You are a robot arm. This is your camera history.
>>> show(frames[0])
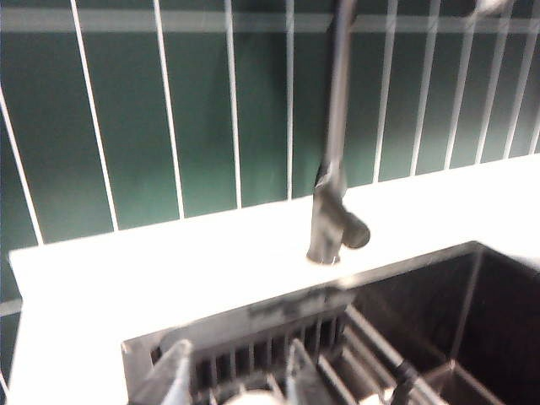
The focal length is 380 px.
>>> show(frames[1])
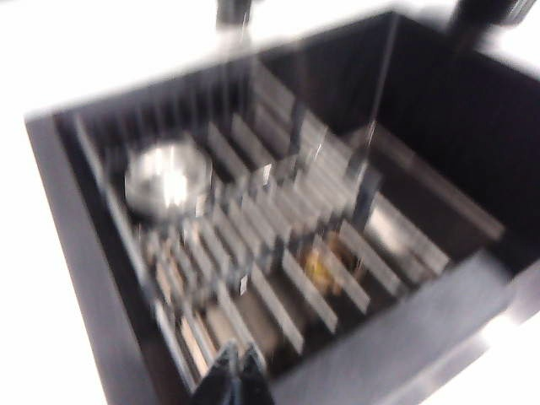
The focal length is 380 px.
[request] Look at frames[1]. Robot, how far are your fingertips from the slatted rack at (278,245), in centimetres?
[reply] approximately 25.5 centimetres
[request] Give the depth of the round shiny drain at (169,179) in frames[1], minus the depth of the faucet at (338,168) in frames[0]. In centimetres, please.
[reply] -7.1 centimetres
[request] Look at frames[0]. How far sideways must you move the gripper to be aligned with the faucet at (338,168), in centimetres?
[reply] 7.9 centimetres right
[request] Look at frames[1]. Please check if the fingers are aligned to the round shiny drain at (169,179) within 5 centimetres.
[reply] no
